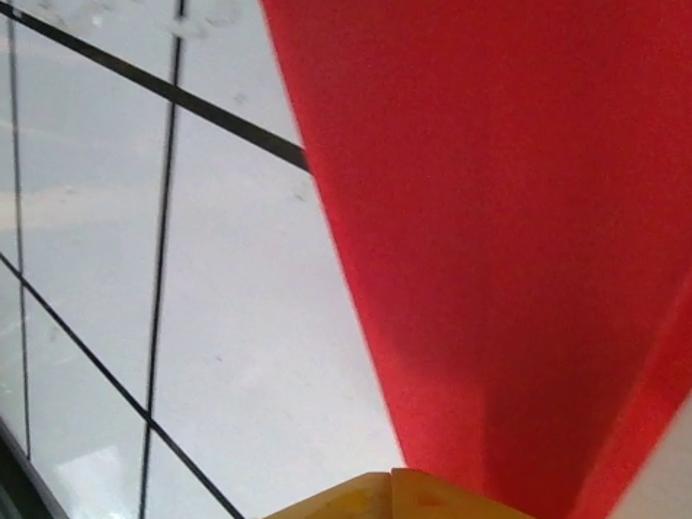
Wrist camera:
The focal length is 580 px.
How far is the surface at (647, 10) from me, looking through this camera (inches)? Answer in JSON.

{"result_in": 2.7}

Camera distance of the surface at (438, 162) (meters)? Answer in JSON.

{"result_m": 0.081}

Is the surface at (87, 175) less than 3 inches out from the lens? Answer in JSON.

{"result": false}

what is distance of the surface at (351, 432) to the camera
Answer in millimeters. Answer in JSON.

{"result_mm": 117}

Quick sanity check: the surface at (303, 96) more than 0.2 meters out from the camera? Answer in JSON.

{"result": false}

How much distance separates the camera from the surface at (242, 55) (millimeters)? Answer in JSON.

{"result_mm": 122}

